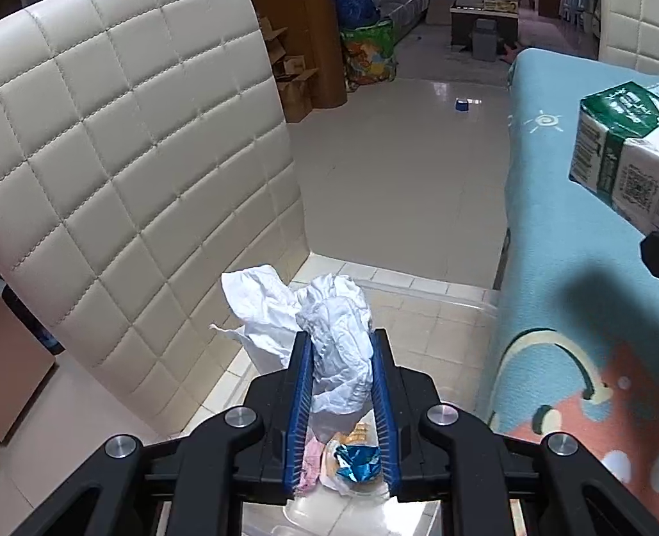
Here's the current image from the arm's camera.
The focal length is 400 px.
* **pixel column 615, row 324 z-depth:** 16cm.
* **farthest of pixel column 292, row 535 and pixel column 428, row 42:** Pixel column 428, row 42.
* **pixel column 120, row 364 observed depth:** 36cm.
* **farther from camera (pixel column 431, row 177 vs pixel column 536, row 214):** Pixel column 431, row 177.
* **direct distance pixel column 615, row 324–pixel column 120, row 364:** 42cm.
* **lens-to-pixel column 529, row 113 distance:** 34cm.
